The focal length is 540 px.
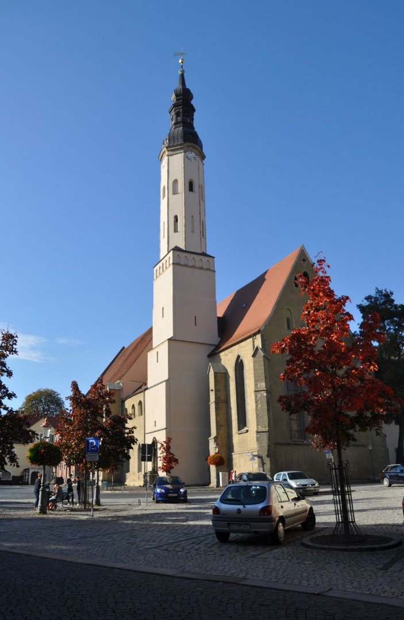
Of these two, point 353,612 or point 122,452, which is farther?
point 122,452

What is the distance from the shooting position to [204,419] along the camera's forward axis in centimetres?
4016

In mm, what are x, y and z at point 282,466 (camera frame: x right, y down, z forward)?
(4940, 9615, 33156)

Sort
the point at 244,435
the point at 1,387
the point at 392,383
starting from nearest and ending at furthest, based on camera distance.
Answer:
the point at 1,387
the point at 244,435
the point at 392,383

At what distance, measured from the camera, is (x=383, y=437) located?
124 feet

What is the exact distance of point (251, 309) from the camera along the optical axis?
4006 cm

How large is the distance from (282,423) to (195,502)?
10.9 m

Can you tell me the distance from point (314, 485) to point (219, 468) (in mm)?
11588

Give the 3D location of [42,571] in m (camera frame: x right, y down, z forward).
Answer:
(-2.54, 4.18, 8.62)

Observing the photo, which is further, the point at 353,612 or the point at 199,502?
the point at 199,502

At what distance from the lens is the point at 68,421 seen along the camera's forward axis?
25.0 metres

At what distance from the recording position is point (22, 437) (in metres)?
20.9

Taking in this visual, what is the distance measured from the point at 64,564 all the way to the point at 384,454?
32.0 metres

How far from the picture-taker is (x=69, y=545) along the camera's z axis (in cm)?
1191

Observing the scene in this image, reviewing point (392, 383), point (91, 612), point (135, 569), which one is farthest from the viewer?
point (392, 383)

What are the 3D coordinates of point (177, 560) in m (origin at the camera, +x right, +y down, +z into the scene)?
(-0.44, 4.53, 9.78)

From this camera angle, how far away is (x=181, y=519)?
17359 millimetres

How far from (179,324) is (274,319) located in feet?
27.3

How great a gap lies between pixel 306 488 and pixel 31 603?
20572mm

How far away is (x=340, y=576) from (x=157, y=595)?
288 cm

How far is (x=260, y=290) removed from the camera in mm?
41469

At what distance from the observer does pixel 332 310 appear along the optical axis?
1261 centimetres

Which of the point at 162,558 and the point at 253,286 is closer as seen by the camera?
the point at 162,558
